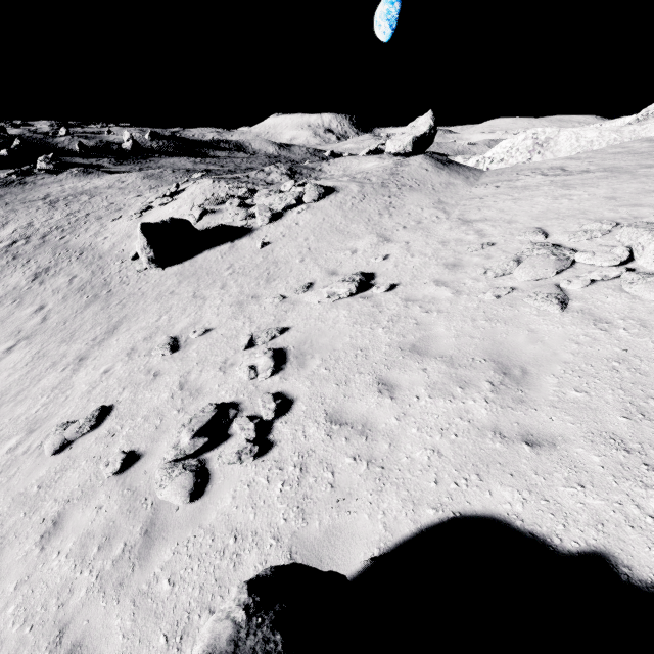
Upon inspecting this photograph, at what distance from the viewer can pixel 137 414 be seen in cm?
746

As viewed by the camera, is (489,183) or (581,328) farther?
(489,183)

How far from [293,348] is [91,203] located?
34777 millimetres

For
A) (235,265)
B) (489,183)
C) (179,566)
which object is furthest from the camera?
(489,183)

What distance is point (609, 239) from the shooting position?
8.09m

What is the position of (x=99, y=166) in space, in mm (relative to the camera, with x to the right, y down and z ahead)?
(-44152, -31254, 63500)

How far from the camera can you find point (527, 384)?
5070 mm

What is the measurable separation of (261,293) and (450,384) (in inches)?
310

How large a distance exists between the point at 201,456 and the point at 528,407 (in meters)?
5.37

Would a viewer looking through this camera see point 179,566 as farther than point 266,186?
No

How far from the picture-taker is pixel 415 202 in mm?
16250

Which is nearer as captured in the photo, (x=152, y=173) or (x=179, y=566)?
(x=179, y=566)

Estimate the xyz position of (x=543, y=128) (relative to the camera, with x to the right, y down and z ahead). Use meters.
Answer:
(13.17, -12.11, 19.92)

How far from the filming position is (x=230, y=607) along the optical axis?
2.49m

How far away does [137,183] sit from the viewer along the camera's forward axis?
3994cm

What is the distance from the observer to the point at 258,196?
66.8ft

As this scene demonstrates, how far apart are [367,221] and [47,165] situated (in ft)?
188

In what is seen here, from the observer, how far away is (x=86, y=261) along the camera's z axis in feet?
66.3

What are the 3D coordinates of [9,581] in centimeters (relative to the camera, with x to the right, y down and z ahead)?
(-464, 373, 479)

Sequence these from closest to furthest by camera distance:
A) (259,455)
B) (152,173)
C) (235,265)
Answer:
(259,455)
(235,265)
(152,173)

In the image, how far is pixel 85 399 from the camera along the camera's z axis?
8.67 metres

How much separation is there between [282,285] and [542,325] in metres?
8.22

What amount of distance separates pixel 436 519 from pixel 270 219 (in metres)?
17.2
